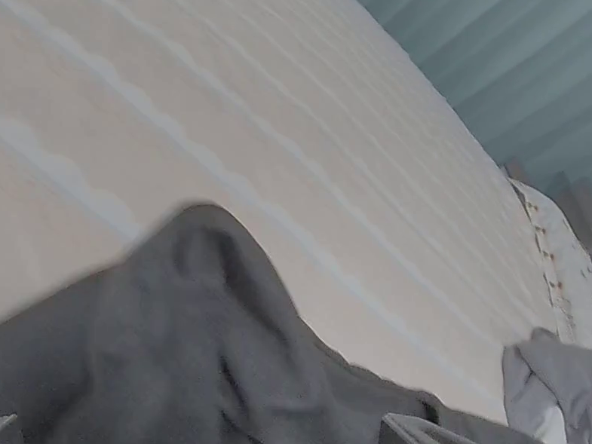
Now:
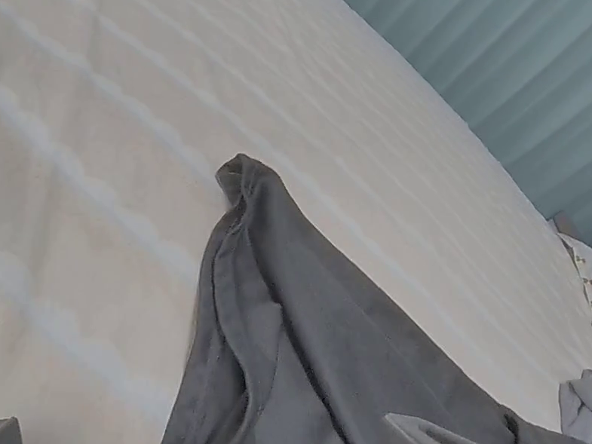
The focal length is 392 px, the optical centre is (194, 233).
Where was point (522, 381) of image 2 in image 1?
[454, 350]
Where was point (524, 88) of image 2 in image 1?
[479, 22]
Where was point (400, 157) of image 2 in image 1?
[296, 60]
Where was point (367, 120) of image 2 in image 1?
[252, 15]
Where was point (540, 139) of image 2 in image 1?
[495, 78]
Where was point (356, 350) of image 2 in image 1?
[105, 307]
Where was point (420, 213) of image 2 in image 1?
[310, 124]
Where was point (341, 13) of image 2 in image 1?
out of view
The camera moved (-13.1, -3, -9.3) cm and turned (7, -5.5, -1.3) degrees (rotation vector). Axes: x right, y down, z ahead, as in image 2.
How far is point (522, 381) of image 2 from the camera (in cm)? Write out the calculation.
Match in image 1: (454, 350)
Lens distortion: too large to triangulate
Depth ≈ 37.0 cm
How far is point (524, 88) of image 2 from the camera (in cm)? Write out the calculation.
Match in image 1: (479, 22)
Lens distortion: too large to triangulate
Depth ≈ 106.8 cm
